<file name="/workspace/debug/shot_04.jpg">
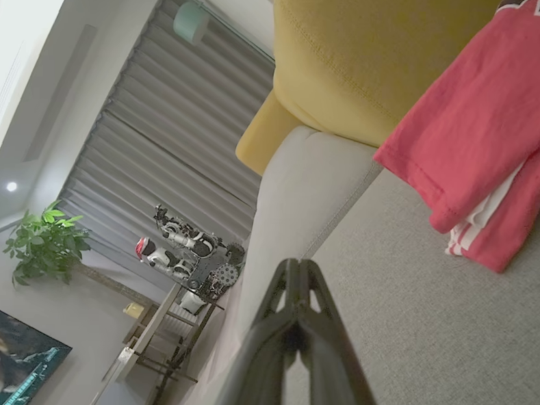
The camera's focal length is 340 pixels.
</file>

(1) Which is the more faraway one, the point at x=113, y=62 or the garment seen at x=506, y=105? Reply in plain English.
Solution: The point at x=113, y=62, it's more distant.
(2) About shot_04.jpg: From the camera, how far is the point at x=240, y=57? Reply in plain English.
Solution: 3.66 m from the camera.
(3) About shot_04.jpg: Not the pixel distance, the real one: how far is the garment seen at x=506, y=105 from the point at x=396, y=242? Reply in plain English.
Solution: They're about 0.15 m apart.
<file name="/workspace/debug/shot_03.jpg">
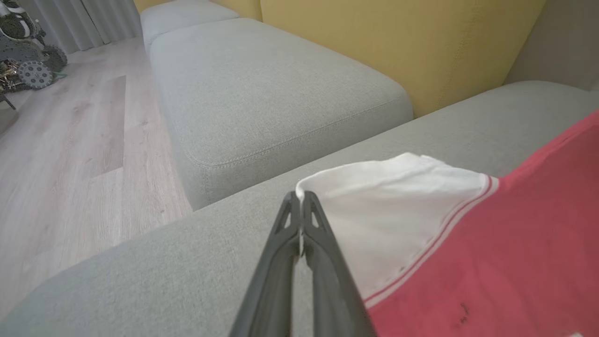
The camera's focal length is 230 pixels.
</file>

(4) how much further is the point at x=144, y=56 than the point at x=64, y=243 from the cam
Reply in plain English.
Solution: The point at x=144, y=56 sits 1.29 m further back.
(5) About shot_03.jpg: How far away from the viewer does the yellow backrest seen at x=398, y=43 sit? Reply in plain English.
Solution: 0.59 m.
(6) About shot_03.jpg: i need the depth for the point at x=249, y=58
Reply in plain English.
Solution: That's 0.66 m.
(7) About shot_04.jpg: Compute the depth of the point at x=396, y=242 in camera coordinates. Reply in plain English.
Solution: I'd estimate 0.31 m.
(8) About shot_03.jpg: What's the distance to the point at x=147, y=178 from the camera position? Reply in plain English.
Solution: It's roughly 0.88 m from the lens.
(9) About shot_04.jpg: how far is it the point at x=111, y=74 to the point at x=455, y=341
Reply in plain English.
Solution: About 4.14 m apart.
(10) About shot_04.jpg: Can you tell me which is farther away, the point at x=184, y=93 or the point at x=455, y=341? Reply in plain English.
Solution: the point at x=184, y=93
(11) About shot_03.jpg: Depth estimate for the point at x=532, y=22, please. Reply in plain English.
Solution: Its depth is about 0.52 m.
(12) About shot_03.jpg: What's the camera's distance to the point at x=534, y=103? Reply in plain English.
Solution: That's 0.41 m.
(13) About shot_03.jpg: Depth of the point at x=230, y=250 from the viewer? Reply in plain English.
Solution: It's roughly 0.24 m from the lens.
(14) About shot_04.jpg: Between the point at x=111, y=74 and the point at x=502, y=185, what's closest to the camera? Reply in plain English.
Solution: The point at x=502, y=185 is nearer the lens.
